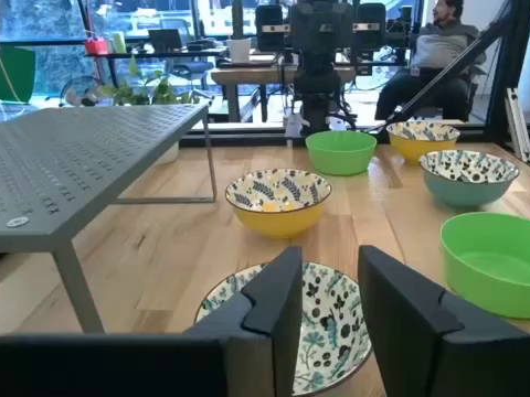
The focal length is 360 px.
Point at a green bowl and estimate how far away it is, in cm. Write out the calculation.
Pixel: (335, 159)
Edges: (309, 153), (373, 153)
Size in pixels = 373 - 309 = 64 px
True size: about 10.3 cm
Distance = focal length * true size / size in pixels = 360 * 10.3 / 64 = 57.9 cm
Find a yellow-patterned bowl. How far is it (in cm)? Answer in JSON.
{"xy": [276, 197], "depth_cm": 46.4}
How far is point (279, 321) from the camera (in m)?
0.064
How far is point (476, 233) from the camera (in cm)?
37.1
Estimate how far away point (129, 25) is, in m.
3.557
